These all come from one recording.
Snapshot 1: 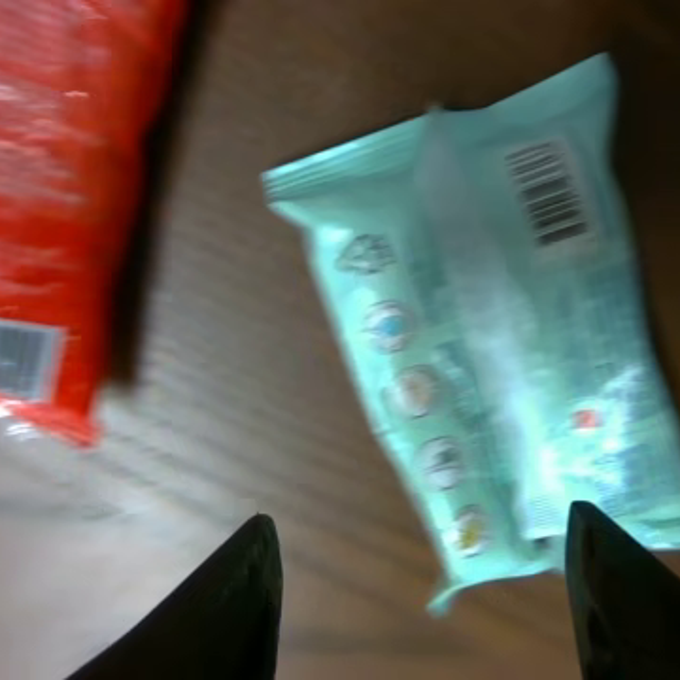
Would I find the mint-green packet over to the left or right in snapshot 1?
Right
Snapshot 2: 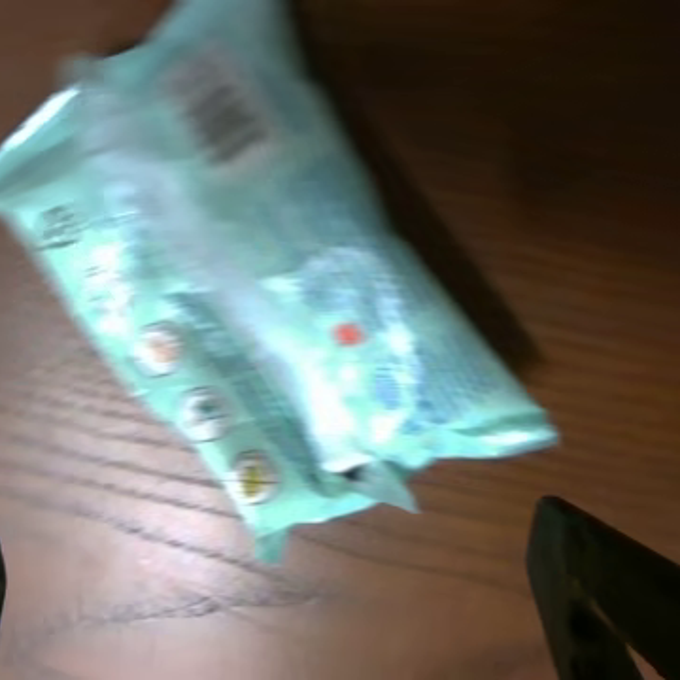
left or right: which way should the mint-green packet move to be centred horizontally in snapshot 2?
Right
